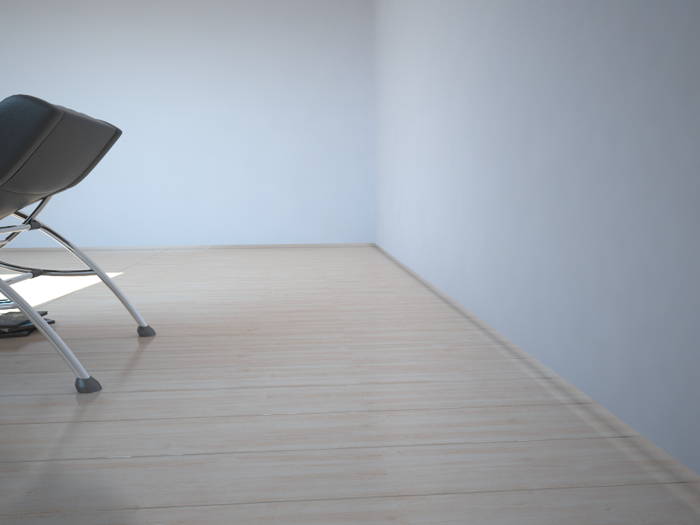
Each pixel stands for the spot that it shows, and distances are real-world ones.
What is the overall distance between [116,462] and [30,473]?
0.61ft

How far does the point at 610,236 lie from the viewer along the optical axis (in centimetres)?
164

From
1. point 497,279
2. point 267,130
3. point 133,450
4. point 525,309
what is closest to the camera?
point 133,450

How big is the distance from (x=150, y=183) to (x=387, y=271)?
3.22m

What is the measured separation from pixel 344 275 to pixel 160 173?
3072mm

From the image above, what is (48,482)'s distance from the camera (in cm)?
136

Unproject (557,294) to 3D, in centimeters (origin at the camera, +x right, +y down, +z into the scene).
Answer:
(68, 10, 199)

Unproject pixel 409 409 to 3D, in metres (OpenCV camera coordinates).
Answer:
(0.18, 0.44, 1.79)

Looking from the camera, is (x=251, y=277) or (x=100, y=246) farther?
(x=100, y=246)

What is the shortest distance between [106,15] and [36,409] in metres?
5.73

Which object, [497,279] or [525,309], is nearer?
[525,309]

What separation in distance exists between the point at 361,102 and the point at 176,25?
2.13 meters

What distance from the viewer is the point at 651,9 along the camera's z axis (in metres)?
1.43

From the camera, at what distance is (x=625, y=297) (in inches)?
61.7

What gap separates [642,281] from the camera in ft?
4.89

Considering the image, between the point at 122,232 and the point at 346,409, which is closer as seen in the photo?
the point at 346,409

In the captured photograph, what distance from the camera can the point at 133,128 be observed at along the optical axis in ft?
21.5

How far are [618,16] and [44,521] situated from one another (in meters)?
1.78

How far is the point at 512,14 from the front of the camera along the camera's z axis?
7.74ft

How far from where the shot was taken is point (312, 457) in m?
1.48

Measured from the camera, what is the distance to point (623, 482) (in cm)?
134

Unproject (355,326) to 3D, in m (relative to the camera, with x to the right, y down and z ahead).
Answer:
(0.02, 0.30, 2.89)

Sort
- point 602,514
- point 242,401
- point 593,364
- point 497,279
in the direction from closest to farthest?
point 602,514, point 593,364, point 242,401, point 497,279
